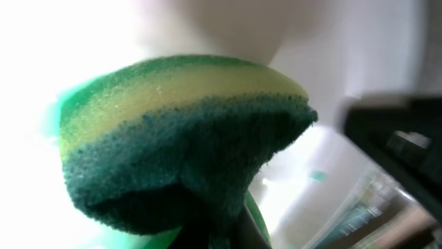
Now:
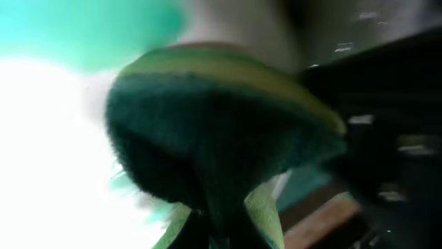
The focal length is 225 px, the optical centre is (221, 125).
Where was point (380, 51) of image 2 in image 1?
moved
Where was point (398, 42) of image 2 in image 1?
moved
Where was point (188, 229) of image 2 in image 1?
on the gripper
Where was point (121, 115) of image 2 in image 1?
moved
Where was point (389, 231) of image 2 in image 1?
moved
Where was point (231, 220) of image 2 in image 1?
on the gripper
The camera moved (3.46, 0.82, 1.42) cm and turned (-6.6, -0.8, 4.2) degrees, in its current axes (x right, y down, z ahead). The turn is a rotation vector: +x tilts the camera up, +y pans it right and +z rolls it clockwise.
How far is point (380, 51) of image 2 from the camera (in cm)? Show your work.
Same point in image 1: it moved, so can't triangulate
Depth by eye ≈ 7.3 cm
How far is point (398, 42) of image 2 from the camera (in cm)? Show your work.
Same point in image 1: it moved, so can't triangulate
Depth by eye ≈ 7.1 cm
